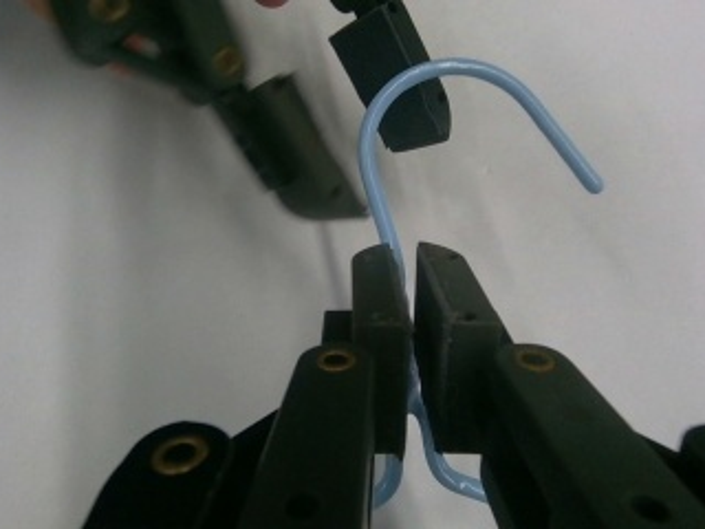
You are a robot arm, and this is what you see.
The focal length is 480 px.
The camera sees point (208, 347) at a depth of 147 millimeters.
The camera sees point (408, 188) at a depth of 168 millimeters.
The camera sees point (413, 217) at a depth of 164 millimeters.
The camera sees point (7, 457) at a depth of 136 millimeters.
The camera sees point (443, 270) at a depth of 85 millimeters.
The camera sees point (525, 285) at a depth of 154 millimeters.
